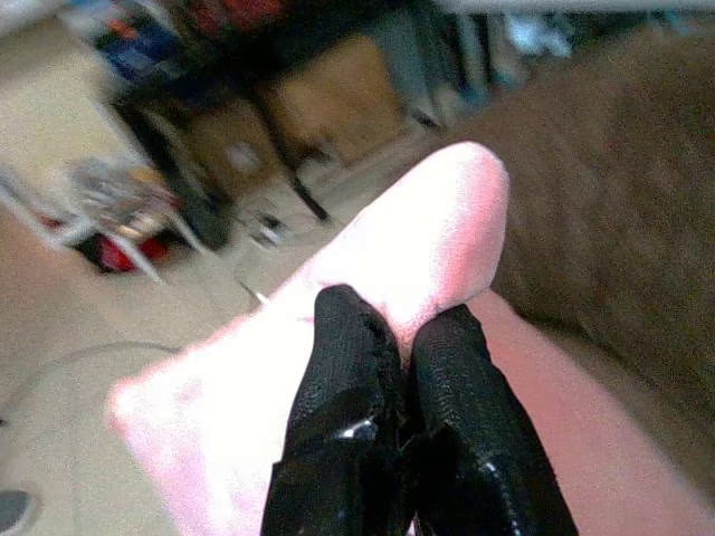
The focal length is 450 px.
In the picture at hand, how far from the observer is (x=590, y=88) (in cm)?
51.5

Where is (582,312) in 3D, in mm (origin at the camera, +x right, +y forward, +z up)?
(293, 589, -65)

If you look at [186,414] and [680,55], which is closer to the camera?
[186,414]

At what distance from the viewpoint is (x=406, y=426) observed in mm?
66

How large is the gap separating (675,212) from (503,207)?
44.9cm

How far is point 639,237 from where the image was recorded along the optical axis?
0.48 m

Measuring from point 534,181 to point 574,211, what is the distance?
0.06 m

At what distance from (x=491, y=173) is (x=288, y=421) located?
0.224 feet

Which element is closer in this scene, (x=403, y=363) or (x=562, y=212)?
(x=403, y=363)

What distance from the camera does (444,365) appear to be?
0.228 ft

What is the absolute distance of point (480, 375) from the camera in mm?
67

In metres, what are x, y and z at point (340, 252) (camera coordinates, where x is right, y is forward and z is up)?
(-0.004, 0.107, 0.002)

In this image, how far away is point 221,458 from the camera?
0.13m

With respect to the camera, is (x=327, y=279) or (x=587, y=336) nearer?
(x=327, y=279)

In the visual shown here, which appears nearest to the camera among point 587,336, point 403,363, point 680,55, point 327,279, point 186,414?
point 403,363

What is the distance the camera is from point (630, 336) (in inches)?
21.04

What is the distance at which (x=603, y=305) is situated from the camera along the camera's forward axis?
550 millimetres

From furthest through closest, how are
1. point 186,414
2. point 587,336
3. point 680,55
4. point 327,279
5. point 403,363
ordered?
point 587,336
point 680,55
point 186,414
point 327,279
point 403,363

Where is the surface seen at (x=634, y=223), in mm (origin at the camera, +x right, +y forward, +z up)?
(296, 485, 41)

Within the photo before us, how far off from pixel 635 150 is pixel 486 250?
0.48 meters

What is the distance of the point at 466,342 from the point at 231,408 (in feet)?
0.29

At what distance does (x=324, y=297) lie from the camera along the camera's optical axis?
87 mm
